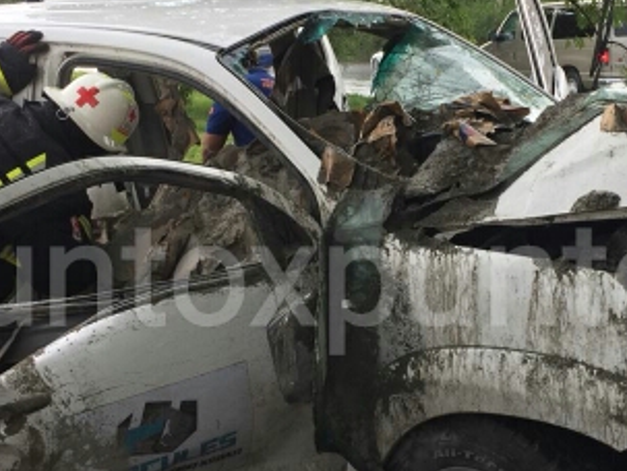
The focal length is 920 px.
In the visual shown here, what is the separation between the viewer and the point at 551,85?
4.36m

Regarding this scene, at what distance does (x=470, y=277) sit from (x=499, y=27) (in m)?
6.43

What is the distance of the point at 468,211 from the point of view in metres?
2.51

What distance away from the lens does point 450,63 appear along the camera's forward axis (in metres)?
4.03

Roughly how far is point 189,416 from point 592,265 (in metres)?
1.14

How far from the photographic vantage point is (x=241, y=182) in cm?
261

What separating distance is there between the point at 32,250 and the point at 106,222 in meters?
0.64

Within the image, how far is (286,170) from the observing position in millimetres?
3040

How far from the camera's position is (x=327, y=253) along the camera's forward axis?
252 centimetres

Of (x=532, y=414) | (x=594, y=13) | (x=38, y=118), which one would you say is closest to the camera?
(x=532, y=414)

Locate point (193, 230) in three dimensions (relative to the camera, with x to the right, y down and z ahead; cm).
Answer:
(-43, -2, 342)

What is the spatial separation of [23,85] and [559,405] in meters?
2.21

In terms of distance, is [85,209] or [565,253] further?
[85,209]

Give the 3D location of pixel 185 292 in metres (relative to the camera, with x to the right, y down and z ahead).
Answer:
(-0.34, 0.16, 2.52)

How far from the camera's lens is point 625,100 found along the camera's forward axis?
3140 mm

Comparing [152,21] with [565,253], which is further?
[152,21]

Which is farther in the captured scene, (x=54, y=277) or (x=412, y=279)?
(x=54, y=277)

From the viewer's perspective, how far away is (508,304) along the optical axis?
228 cm

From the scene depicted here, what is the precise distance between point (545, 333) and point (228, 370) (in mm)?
856

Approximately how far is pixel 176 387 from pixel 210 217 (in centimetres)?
106

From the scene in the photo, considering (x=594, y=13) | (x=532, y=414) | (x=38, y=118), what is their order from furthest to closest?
(x=594, y=13) → (x=38, y=118) → (x=532, y=414)

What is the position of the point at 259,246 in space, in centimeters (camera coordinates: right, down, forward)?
(-15, 3, 269)

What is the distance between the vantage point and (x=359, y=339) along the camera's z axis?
2512mm
